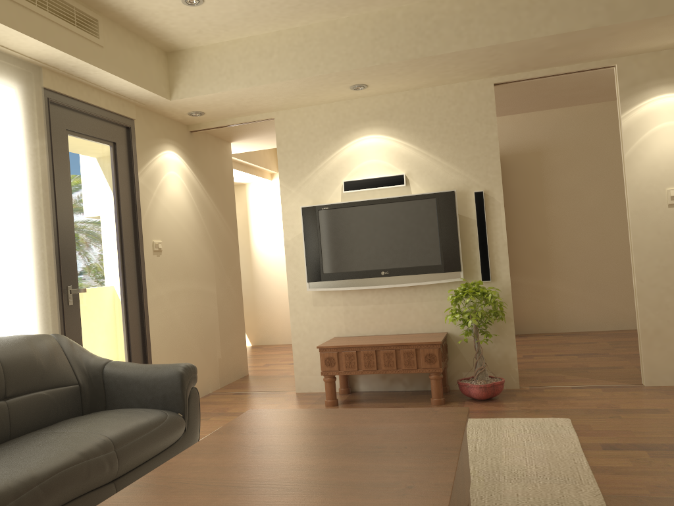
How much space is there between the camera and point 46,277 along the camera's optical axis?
12.2 feet

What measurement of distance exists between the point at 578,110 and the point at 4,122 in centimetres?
677

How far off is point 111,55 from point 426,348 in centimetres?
314

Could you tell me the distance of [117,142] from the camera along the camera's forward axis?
4.62m

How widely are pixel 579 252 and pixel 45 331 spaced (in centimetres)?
649

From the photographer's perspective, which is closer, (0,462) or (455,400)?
(0,462)

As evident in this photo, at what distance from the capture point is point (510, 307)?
485 centimetres

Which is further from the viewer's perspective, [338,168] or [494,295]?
[338,168]

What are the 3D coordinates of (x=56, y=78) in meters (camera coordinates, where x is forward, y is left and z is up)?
(3.96, 1.90, 1.18)

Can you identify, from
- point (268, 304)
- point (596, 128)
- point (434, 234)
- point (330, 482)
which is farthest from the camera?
point (268, 304)

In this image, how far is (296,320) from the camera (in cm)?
536

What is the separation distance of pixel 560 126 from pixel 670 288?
382 cm

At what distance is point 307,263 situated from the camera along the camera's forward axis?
205 inches

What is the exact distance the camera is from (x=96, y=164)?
173 inches

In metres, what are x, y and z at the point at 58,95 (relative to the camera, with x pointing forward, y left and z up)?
(4.00, 1.90, 1.07)

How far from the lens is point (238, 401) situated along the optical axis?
5194mm

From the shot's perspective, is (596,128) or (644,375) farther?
(596,128)

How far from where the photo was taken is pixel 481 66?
4582 millimetres

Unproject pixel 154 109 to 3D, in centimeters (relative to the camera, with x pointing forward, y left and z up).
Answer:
(504, 158, 124)

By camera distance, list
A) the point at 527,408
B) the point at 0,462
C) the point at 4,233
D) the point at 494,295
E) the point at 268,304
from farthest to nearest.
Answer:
1. the point at 268,304
2. the point at 494,295
3. the point at 527,408
4. the point at 4,233
5. the point at 0,462

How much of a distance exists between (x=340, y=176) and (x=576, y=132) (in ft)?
13.4

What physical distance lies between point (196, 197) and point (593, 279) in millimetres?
5212

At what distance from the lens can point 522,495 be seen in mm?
2722
